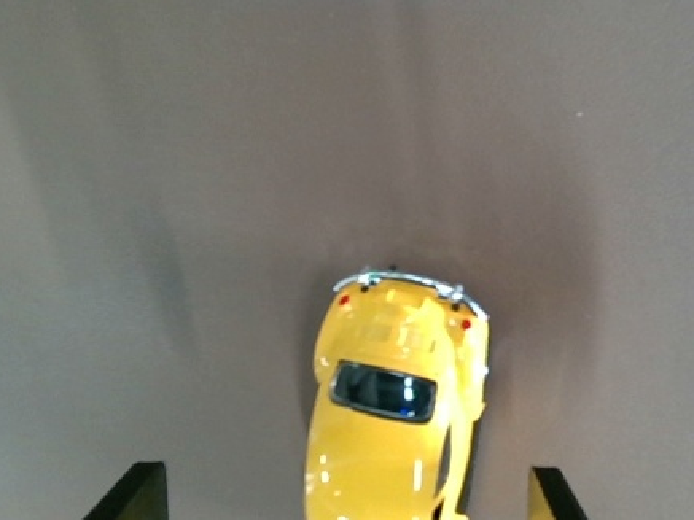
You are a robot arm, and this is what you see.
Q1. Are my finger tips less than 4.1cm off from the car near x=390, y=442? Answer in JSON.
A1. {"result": true}

